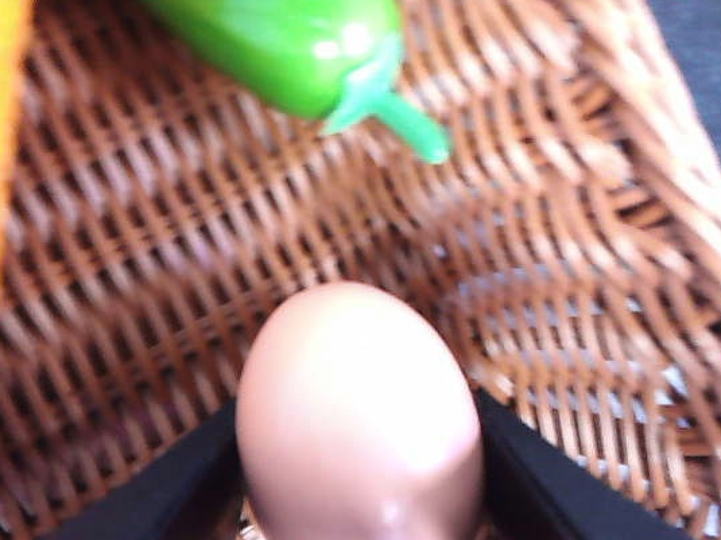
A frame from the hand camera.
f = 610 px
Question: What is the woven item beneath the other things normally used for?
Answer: It is normally used for holding or carrying things.

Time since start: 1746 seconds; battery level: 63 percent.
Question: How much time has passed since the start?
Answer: 1746 seconds have passed since the start.

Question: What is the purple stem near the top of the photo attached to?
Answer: The stem is green, not purple, and it is attached to a green pepper-like vegetable.

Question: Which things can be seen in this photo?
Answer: There is a brown egg, a green pepper-like vegetable, a wicker basket, part of a yellow-orange object and the dark jaws of a gripper.

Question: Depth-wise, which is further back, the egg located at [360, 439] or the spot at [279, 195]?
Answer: the spot at [279, 195]

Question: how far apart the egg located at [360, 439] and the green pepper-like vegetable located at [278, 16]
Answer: 0.070m

